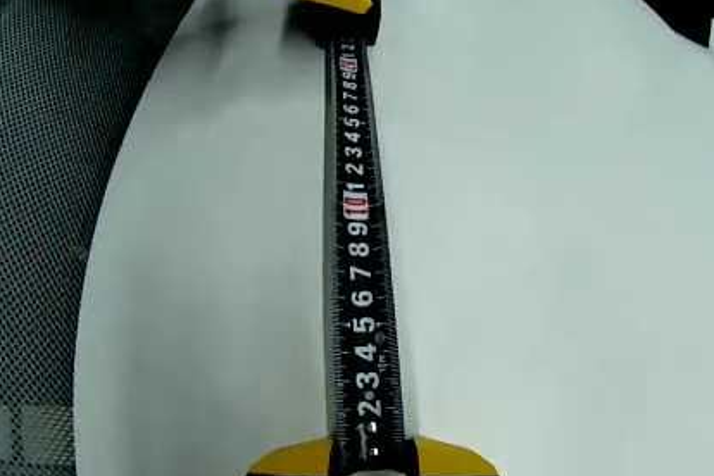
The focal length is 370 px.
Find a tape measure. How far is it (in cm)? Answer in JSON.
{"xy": [368, 416], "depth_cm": 11.0}
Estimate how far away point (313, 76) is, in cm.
19.2
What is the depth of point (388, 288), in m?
0.132
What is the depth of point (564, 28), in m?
0.218
